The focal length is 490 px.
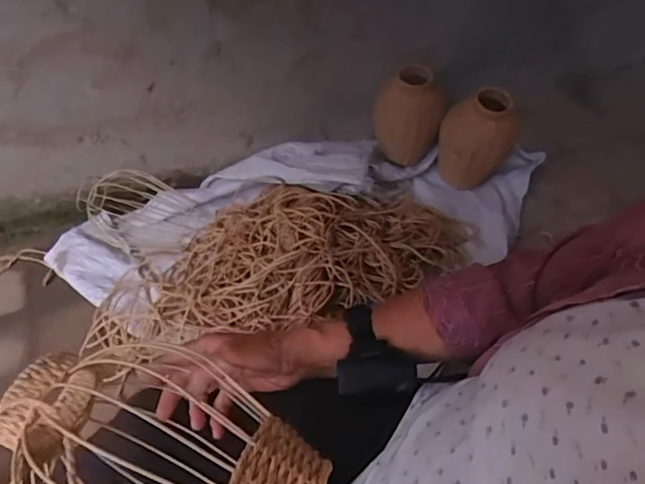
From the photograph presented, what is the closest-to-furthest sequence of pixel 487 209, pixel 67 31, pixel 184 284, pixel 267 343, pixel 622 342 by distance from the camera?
pixel 622 342, pixel 267 343, pixel 67 31, pixel 184 284, pixel 487 209

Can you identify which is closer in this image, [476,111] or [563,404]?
[563,404]

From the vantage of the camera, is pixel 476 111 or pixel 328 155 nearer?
pixel 476 111

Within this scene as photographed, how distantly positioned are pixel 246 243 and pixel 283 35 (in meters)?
0.569

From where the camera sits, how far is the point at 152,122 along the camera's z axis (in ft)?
3.750

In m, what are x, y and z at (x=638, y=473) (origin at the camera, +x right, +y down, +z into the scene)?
(0.132, 0.096, 0.205)

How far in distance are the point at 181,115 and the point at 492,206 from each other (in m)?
0.819

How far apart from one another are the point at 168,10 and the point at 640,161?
1.315 metres

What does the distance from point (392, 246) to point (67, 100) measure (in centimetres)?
76.0

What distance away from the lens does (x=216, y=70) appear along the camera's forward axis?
120.0 cm

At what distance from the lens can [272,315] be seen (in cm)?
95.6

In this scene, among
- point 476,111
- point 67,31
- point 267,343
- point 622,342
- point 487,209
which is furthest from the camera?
point 487,209

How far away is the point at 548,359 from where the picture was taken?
0.927 ft

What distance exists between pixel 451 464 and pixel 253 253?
0.830 meters

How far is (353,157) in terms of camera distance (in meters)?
1.302

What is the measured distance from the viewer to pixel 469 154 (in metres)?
1.258

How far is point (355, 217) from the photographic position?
118.3 centimetres

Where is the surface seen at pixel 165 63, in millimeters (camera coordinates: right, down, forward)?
(-334, -381, 1048)

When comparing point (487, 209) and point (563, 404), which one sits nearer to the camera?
point (563, 404)

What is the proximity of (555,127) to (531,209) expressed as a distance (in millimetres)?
305

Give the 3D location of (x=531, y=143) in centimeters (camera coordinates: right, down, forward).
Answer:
(60.8, -28.8, 143.2)

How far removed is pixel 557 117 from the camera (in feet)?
4.840

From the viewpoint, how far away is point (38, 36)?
2.988 feet
